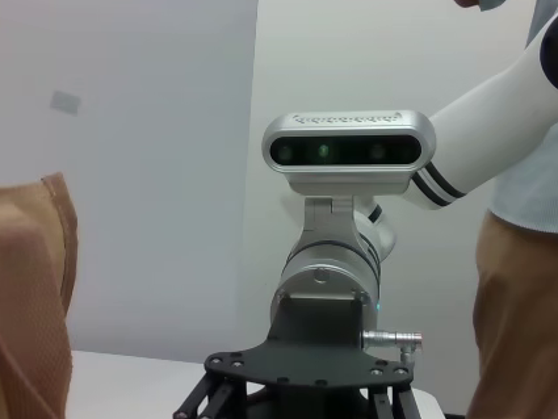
Figure out whether the surface at (364, 86) or the surface at (80, 47) is nearer the camera.

the surface at (80, 47)

What depth does the camera see the surface at (179, 220) at? (Unit: metres)

roughly 0.85 m

So how far is the surface at (445, 78) from the surface at (103, 372)? (Unit: metres)

roughly 1.46 m

What's the distance from my viewpoint to the surface at (260, 180)? (Unit: metres)

roughly 2.02 m

